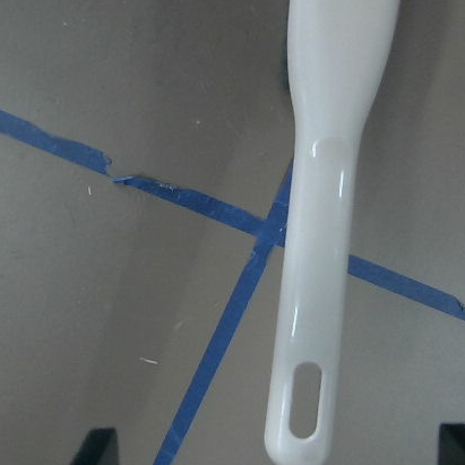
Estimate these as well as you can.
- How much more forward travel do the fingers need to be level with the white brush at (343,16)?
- Approximately 33mm.
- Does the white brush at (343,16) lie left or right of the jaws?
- The answer is right.
